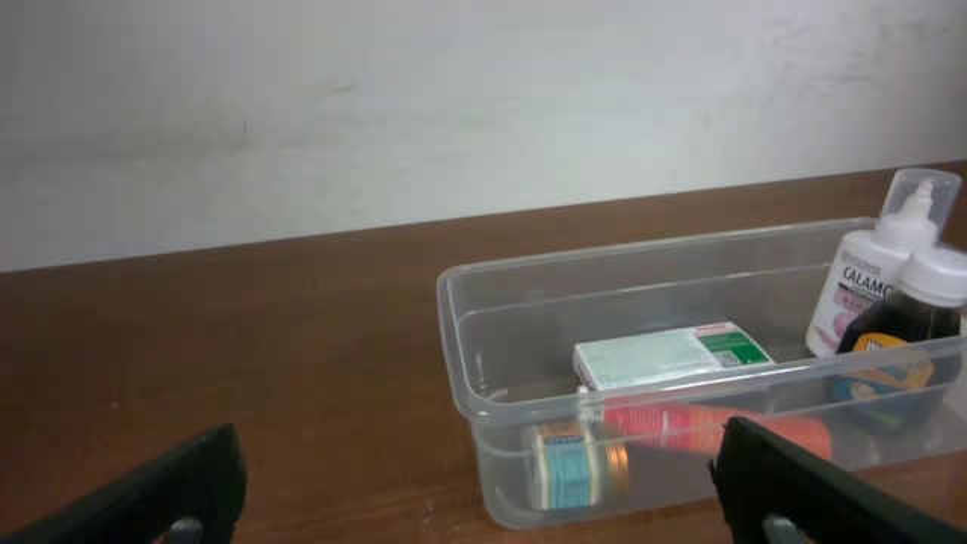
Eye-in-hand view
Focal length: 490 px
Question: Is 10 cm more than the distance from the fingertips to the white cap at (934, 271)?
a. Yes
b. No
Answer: b.

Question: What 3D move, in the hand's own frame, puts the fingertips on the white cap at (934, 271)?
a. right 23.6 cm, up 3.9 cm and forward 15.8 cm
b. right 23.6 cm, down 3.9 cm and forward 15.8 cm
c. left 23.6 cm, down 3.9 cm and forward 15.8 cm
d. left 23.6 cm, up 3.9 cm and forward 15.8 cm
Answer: b.

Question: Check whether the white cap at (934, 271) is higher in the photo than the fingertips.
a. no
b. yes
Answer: b.

